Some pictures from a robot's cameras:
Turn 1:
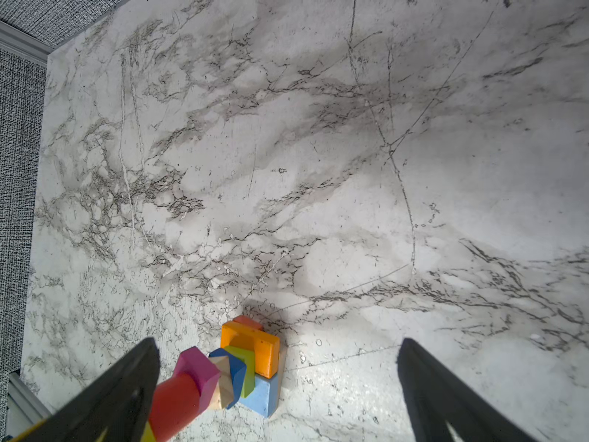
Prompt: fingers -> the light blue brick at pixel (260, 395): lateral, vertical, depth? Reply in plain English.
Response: To bring the fingertips to the light blue brick at pixel (260, 395), the gripper must move 1.4 centimetres left, 13.9 centimetres down and 6.2 centimetres forward.

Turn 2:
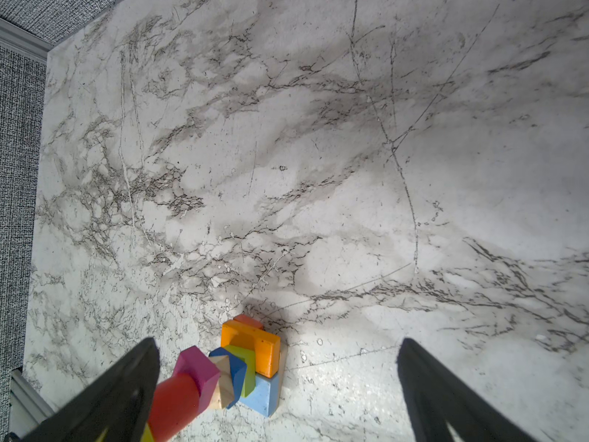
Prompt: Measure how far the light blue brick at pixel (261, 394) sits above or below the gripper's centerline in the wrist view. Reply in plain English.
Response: The gripper's vertical error to the light blue brick at pixel (261, 394), expressed in its own frame, is 13.7 centimetres down.

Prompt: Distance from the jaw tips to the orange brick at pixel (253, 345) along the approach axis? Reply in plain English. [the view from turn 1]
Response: The forward offset of the orange brick at pixel (253, 345) from the gripper's fingertips along the gripper's axis is 8.5 centimetres.

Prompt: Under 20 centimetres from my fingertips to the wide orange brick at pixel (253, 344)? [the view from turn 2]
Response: Yes.

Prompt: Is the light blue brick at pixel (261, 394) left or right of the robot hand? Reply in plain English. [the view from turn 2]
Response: The light blue brick at pixel (261, 394) is positioned to the gripper's left.

